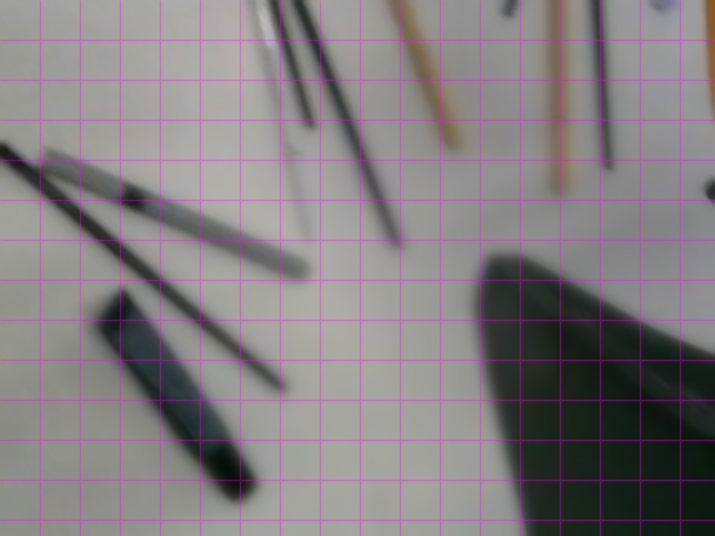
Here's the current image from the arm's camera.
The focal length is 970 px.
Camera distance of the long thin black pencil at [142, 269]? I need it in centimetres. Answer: about 38.6cm
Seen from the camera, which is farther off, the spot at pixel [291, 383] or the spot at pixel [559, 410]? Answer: the spot at pixel [291, 383]
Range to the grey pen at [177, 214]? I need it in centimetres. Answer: about 39.1cm
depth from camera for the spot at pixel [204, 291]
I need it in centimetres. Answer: about 40.5cm
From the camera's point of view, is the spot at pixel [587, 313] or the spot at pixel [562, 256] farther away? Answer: the spot at pixel [562, 256]
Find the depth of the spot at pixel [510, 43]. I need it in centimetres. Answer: about 50.9cm
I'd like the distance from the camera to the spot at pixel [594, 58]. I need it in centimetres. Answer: about 54.7cm
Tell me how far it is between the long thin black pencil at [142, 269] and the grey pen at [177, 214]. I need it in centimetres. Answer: about 2.6cm
